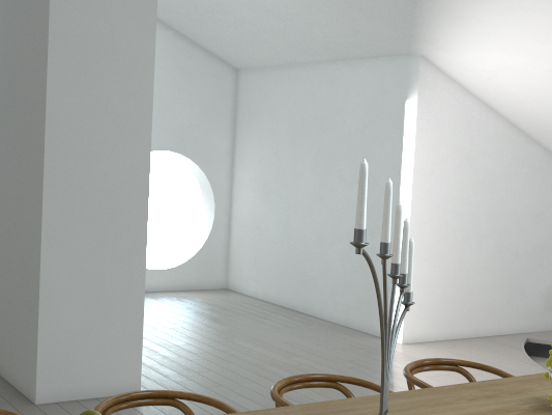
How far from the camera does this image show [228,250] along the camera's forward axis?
437 inches

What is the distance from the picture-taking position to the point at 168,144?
34.8 ft

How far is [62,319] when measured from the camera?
5.94m

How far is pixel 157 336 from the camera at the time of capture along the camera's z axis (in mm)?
8138

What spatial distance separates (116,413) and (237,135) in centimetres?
564

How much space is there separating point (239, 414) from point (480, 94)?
602 centimetres

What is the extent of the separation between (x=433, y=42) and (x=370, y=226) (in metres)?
1.91

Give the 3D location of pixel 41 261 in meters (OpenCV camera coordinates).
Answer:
(-1.46, 0.34, 5.85)

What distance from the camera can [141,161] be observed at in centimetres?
613

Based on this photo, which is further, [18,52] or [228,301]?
[228,301]

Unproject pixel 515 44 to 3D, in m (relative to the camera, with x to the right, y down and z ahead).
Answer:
(1.88, -1.28, 7.11)

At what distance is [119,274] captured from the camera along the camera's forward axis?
612 cm

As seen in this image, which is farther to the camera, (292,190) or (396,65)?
(292,190)

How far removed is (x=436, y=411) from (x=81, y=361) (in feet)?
11.1

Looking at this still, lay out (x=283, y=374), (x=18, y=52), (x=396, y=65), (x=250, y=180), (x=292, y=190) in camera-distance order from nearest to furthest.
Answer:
(x=18, y=52) < (x=283, y=374) < (x=396, y=65) < (x=292, y=190) < (x=250, y=180)

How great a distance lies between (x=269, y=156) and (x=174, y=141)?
3.75 feet

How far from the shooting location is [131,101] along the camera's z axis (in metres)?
6.07

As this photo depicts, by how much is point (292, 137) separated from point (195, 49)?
1706mm

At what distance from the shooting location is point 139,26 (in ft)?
19.9

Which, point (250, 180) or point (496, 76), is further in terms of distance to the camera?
point (250, 180)

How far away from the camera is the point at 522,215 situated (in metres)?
8.96

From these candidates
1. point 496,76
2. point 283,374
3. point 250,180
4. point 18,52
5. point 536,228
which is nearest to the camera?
point 18,52

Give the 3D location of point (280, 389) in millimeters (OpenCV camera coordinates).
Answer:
(18, 754, 3803)
